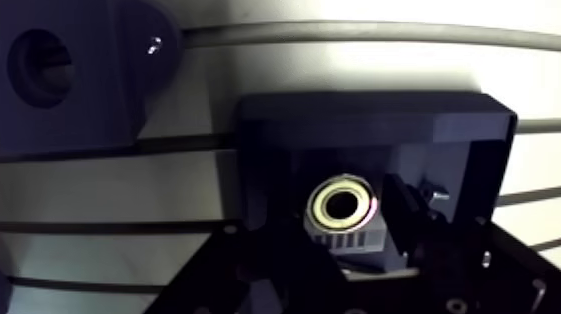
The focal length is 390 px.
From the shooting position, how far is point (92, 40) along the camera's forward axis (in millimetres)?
129

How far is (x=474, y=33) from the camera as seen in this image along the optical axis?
0.552ft

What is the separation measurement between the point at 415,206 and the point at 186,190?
0.366ft

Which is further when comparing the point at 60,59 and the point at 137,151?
the point at 137,151

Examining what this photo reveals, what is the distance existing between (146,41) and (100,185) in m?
0.09

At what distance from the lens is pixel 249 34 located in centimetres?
16.4

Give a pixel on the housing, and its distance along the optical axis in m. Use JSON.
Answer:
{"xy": [52, 59], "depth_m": 0.156}

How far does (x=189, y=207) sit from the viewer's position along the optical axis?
7.71 inches

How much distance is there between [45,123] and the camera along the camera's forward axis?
0.14m

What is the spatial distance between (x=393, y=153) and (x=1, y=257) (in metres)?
0.26

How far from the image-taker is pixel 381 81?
171 millimetres

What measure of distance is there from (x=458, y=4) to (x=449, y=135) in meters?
0.06

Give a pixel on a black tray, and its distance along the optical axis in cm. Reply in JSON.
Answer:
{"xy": [373, 120], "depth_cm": 14.7}

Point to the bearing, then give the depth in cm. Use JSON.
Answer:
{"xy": [345, 205], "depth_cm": 18.4}

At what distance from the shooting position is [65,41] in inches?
5.03

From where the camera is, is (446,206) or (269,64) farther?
(446,206)

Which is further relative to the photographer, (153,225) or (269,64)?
(153,225)

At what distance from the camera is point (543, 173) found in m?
0.20

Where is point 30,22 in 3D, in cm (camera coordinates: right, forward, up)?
(-10.0, 12.3, 5.4)

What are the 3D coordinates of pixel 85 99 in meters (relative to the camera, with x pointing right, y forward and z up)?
(-0.078, 0.139, 0.023)
